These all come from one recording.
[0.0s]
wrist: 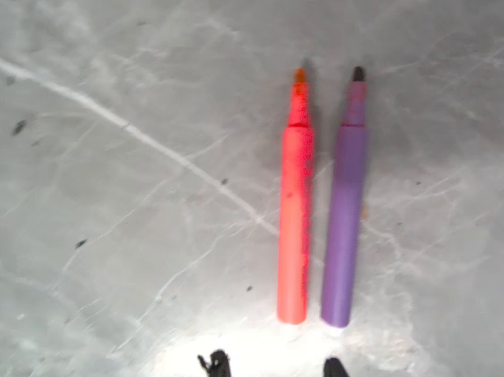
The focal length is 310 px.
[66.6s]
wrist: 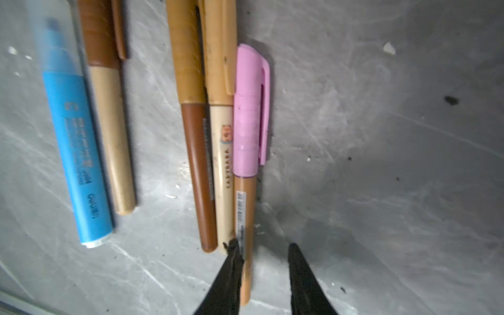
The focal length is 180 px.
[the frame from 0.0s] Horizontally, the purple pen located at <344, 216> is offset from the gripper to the right.
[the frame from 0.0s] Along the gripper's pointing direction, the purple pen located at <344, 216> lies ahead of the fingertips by seven centimetres.
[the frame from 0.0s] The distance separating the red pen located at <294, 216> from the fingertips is seven centimetres.
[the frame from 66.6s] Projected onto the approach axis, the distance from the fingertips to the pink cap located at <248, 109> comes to two centimetres.
